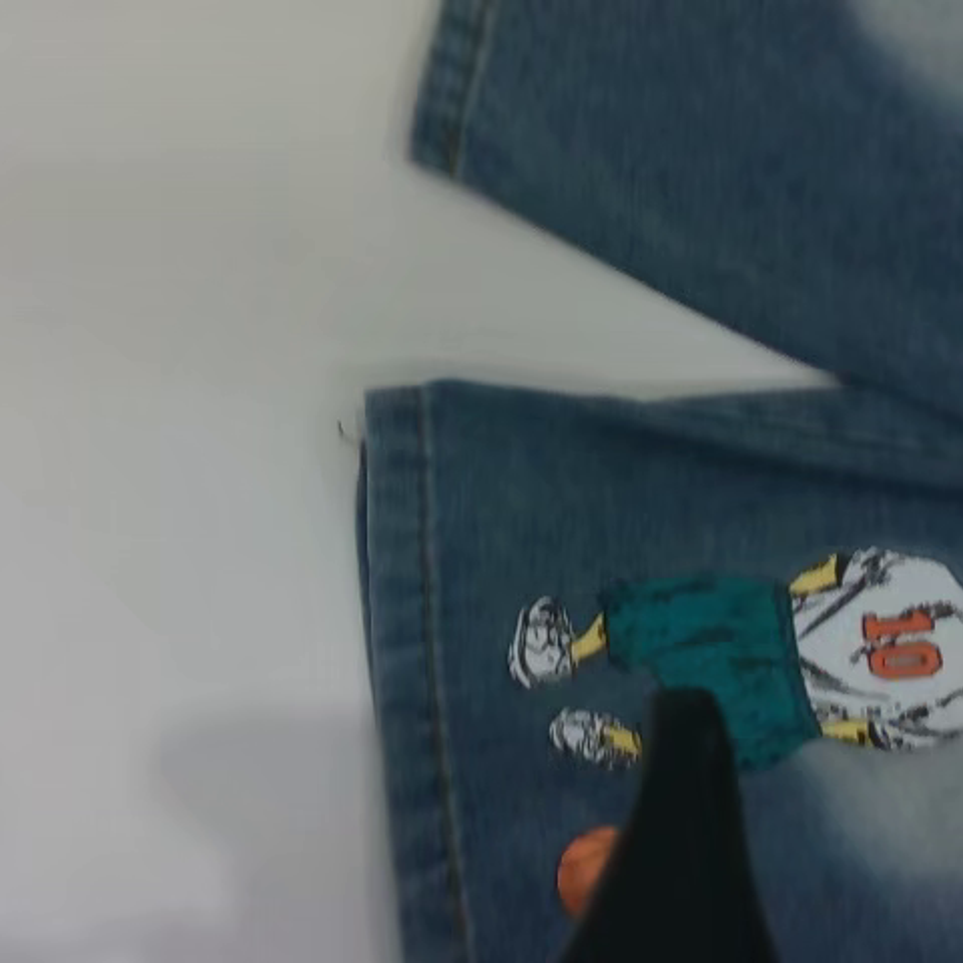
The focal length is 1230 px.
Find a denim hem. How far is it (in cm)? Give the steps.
Location: (396, 502)
Opposite edges: (373, 681), (439, 675)
Apparent size = √((439 − 373)² + (681 − 675)²) = 66 px
Physical size ≈ 1.8 cm
Distance = focal length × physical size ÷ apparent size = 1230 × 1.8 ÷ 66 = 33.5 cm
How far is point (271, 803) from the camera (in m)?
0.317
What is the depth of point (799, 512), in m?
0.371
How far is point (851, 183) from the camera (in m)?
0.411
